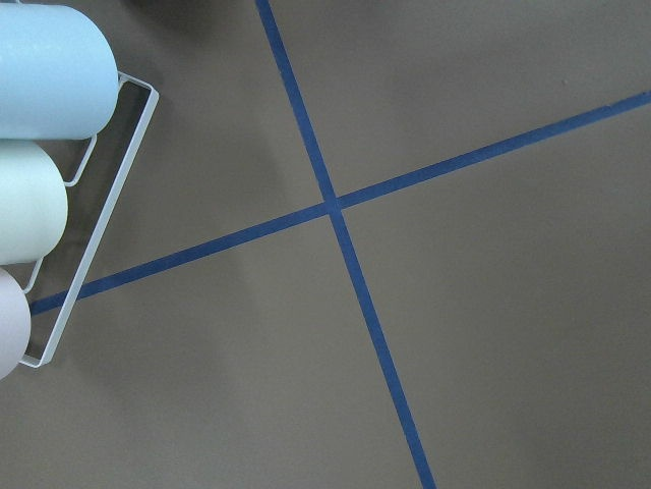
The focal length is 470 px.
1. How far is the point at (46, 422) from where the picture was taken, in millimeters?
From where the picture was taken, the point at (46, 422) is about 368 mm away.
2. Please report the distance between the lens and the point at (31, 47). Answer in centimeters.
Relative to the camera, the point at (31, 47) sits at a depth of 24 cm.
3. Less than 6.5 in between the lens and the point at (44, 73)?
No
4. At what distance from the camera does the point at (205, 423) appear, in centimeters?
From the lens, the point at (205, 423) is about 37 cm away.
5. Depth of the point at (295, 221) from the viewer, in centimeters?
The point at (295, 221) has a depth from the camera of 37 cm.
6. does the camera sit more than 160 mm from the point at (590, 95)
Yes
